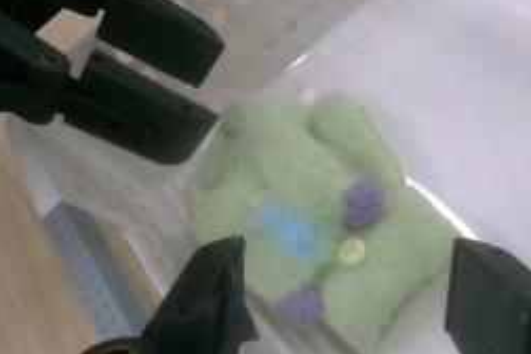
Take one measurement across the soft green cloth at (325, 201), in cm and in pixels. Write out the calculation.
Physical span ≈ 8.0 cm
Opposite edges: (251, 289), (381, 136)
Span in pixels = √((381 - 251)² + (289 - 136)²) = 201 px
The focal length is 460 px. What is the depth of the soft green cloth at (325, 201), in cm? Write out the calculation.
Distance = focal length · physical span / span in pixels = 460 · 8.0 / 201 = 18.3 cm
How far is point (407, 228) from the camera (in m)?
0.165
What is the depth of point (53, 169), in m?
0.175
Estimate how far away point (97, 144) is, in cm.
21.6
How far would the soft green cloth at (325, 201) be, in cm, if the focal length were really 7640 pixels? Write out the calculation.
Distance = focal length · physical span / span in pixels = 7640 · 8.0 / 201 = 304.1 cm
